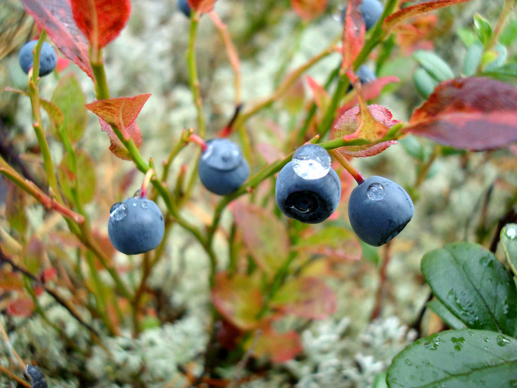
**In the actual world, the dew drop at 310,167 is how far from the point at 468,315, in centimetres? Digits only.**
3.8

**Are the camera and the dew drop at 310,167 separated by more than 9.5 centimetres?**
Nope.

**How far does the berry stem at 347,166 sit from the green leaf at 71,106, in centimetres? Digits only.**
5.2

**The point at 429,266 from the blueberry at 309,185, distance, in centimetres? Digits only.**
3.4

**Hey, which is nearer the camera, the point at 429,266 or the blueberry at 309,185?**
blueberry at 309,185

